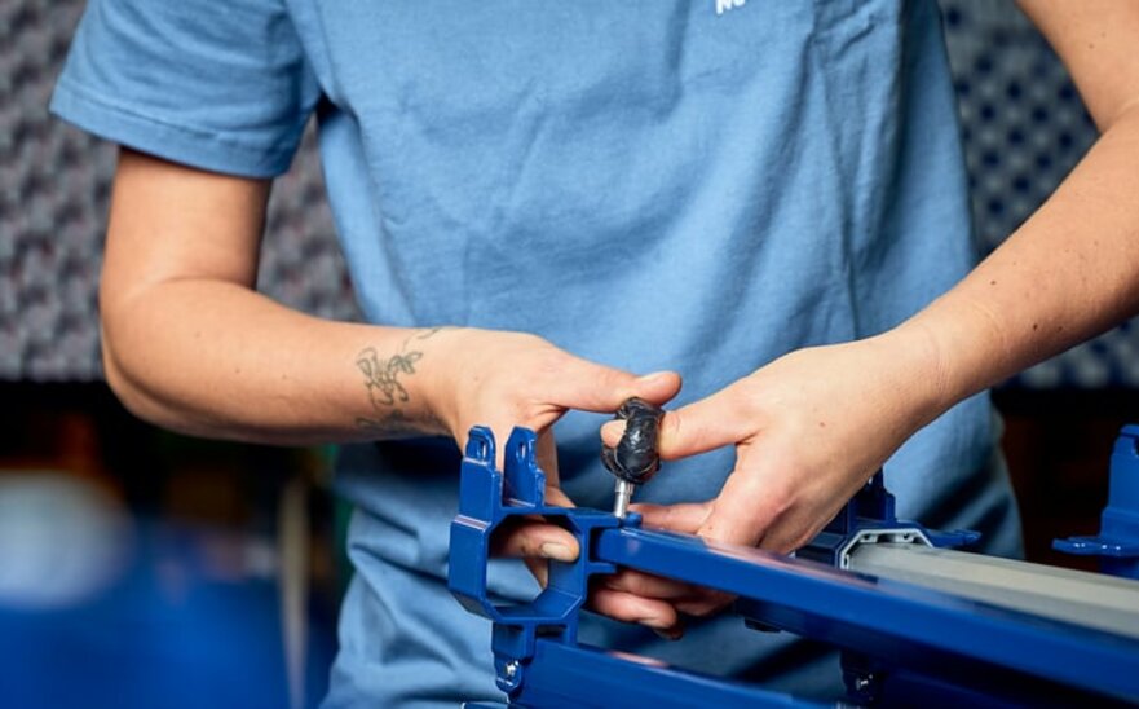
In the real scene, the blue painted metal part near (476, 547) and the screwdriver near (634, 450) are separated by 0.3 ft, point to point.
Measured in 3D, the distance from the spot at pixel (388, 208) to the spot at pixel (953, 183) is 1.2 ft.
The screwdriver sits 3.7 ft from the camera.
The direct distance between the spot at pixel (416, 348) and the spot at pixel (874, 267) works out to 1.0 ft.
The nearer to the camera, of the blue painted metal part near (476, 547) and the spot at pixel (953, 183), is the blue painted metal part near (476, 547).
The spot at pixel (388, 208) lies at roughly 4.6 ft from the camera.
